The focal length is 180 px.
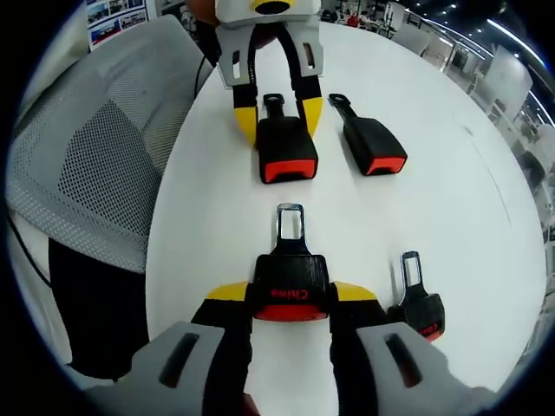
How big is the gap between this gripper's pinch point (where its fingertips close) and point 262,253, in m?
0.04

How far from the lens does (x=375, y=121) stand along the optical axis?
179 mm

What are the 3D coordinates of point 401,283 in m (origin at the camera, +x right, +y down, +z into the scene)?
(0.104, 0.067, 0.125)

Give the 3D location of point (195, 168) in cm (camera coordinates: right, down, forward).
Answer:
(-9.2, -4.1, 17.6)

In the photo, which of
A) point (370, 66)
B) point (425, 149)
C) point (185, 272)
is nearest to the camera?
point (185, 272)

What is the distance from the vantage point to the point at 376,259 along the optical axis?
136 millimetres

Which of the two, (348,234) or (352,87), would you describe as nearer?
(348,234)

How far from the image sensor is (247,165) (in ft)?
0.59

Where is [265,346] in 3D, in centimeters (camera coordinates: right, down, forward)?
(-1.2, 10.0, 10.4)

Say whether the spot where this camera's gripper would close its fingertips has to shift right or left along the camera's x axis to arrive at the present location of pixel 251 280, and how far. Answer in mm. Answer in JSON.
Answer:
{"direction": "left", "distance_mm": 27}

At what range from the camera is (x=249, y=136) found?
16.9 centimetres

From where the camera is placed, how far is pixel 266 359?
9.9cm

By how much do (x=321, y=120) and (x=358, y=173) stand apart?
0.298ft

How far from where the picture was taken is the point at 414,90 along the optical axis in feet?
0.99

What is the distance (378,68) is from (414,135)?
27.8 cm

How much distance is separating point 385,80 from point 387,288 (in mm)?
435

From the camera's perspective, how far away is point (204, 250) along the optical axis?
0.451ft

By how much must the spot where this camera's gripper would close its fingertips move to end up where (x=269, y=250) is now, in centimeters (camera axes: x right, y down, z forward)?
(-1.4, -2.8, 1.4)

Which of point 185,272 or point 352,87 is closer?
point 185,272

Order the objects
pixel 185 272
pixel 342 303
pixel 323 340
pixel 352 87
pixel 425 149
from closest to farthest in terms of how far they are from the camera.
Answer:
pixel 342 303, pixel 323 340, pixel 185 272, pixel 425 149, pixel 352 87

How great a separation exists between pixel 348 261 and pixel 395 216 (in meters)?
0.07

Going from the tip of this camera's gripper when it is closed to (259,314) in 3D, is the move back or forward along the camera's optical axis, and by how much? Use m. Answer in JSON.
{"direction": "back", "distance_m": 0.024}

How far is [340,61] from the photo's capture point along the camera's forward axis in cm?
33.8

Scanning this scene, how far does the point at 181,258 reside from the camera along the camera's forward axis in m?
0.13

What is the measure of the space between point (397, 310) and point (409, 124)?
28.7 centimetres

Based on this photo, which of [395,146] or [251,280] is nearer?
[251,280]
